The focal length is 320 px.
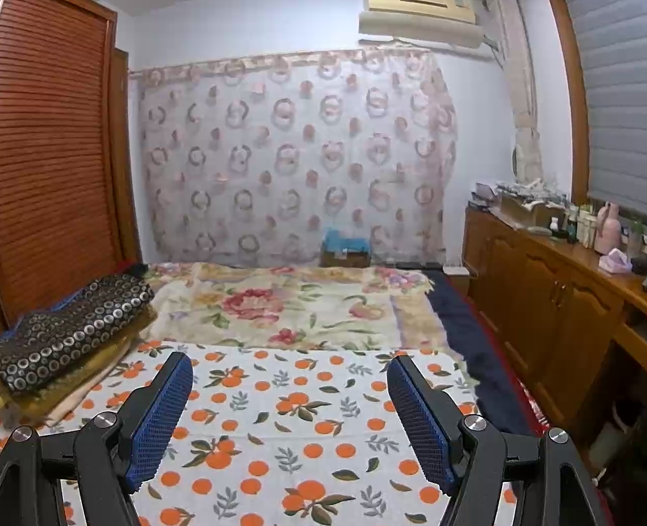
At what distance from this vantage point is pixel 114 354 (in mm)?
399

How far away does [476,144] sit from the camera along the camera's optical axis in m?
2.02

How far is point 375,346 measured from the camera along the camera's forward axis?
96.3cm

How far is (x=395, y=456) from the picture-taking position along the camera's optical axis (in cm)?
29.9

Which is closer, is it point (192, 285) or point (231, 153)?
point (192, 285)

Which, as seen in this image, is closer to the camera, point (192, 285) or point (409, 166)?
point (192, 285)

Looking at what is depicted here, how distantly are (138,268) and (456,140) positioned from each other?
2.17 m

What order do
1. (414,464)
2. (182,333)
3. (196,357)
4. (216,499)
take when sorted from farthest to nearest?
(182,333) > (196,357) > (414,464) > (216,499)

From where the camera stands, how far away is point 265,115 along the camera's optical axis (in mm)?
1951

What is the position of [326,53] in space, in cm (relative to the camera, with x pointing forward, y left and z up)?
(181.5, -6.1, 142.3)

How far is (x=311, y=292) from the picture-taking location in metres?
1.36

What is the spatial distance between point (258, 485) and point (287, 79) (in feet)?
7.18

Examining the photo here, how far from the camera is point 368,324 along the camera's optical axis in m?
1.10

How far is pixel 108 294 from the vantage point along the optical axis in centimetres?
45.4

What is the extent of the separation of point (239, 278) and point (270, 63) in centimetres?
148.3

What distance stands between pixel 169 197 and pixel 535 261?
237.3cm

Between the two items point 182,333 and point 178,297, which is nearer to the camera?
point 182,333

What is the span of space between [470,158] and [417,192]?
0.51 metres

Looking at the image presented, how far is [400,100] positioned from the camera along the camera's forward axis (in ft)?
6.29

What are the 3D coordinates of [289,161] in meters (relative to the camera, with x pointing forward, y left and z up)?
(2.059, 0.217, 0.690)

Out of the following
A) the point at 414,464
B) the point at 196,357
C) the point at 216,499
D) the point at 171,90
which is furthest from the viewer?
the point at 171,90

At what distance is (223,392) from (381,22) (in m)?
2.19

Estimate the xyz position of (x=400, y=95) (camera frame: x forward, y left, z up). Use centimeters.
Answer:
(190.8, -54.8, 114.3)
